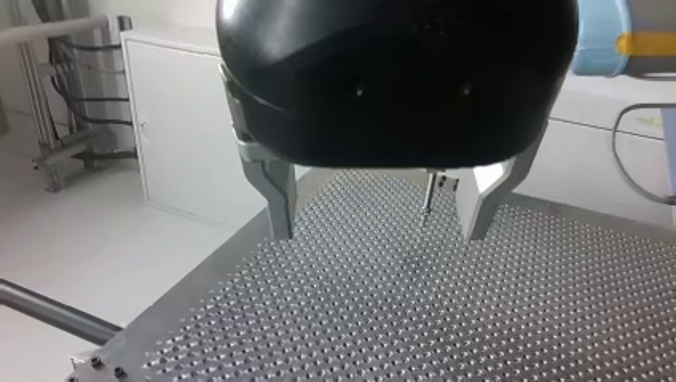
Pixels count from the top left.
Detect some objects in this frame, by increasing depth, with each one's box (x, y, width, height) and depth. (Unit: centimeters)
black metal pipe: [0, 279, 121, 66]; 60.2 cm
small metal post: [422, 170, 15, 45]; 84.8 cm
white cabinet: [515, 121, 158, 107]; 132.3 cm
white cabinet: [123, 29, 142, 202]; 188.8 cm
metal frame stand: [0, 0, 129, 193]; 204.6 cm

